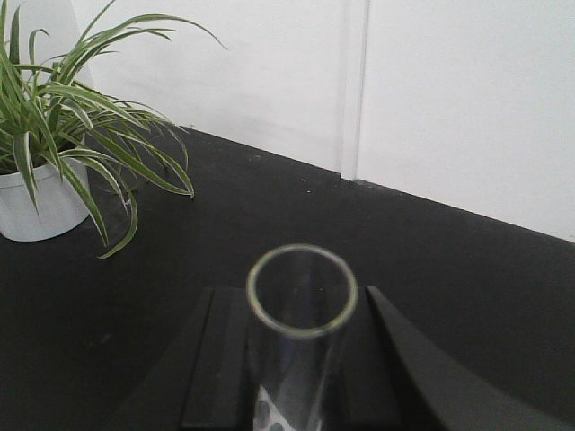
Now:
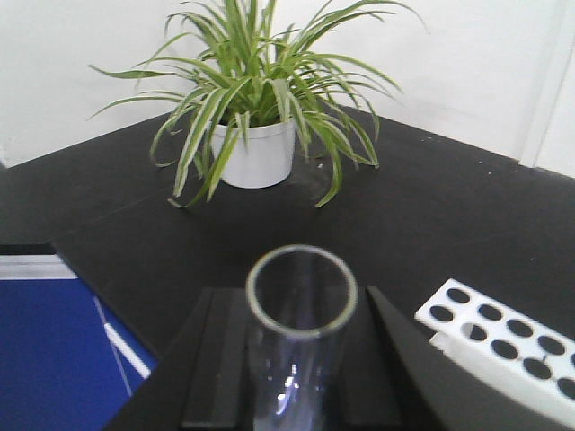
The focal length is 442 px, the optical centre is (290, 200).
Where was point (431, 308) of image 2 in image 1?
hidden
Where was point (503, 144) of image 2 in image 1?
[325, 158]
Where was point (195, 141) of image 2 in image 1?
out of view
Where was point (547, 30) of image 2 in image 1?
[339, 40]
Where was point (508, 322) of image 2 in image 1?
hidden
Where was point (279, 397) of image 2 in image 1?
moved
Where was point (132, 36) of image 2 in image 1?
out of view
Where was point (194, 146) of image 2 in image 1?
out of view
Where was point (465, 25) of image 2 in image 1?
[267, 37]
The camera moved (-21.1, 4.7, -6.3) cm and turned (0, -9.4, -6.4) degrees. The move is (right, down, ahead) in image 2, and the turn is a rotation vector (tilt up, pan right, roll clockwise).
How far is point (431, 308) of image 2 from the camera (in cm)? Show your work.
In image 1: hidden, so can't triangulate
Estimated depth ≈ 44.1 cm
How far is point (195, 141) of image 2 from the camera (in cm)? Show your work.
In image 1: out of view, so can't triangulate
Estimated depth ≈ 59.7 cm
